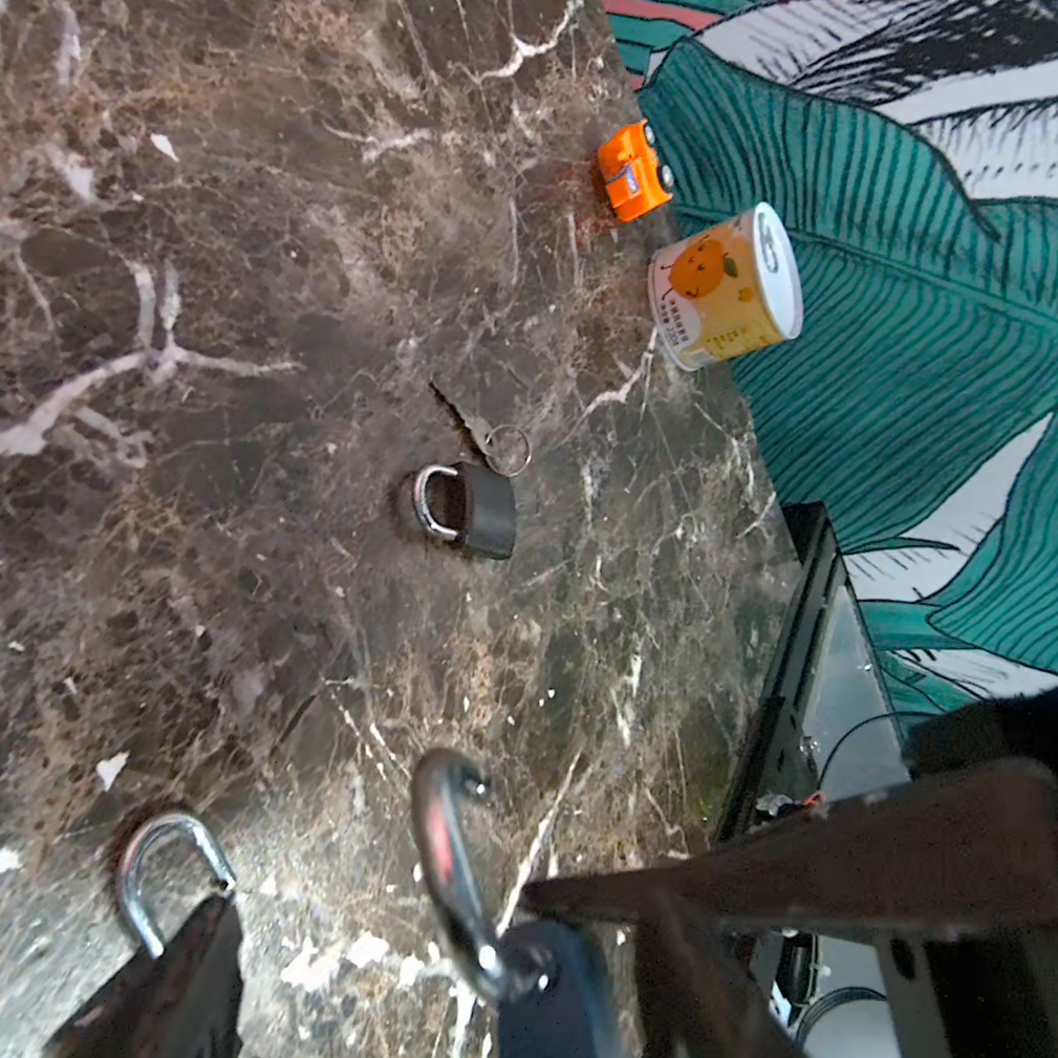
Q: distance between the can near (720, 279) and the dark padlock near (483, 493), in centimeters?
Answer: 22.6 centimeters.
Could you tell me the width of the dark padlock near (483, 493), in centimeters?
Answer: 3.9 centimeters.
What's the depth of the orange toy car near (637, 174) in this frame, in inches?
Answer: 15.3 inches.
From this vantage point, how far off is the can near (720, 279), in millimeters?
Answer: 398 millimeters.
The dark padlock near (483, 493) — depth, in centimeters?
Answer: 26.9 centimeters.
